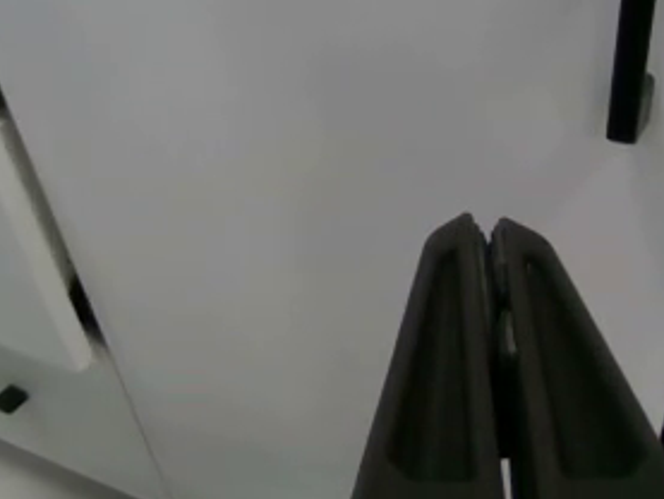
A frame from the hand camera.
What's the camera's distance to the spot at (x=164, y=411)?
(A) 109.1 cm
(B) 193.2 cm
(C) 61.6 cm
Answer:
(C) 61.6 cm
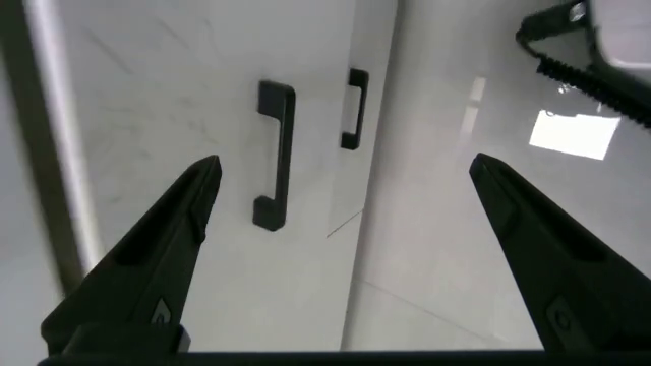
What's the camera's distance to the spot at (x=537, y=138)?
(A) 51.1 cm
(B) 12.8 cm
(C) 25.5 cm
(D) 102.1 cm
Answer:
(A) 51.1 cm
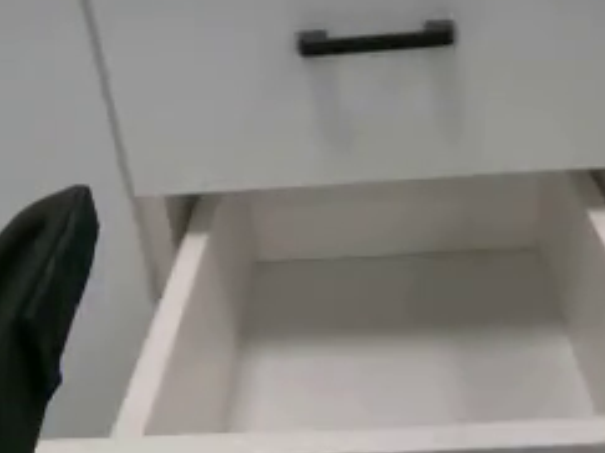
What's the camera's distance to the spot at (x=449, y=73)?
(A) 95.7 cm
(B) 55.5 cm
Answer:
(B) 55.5 cm
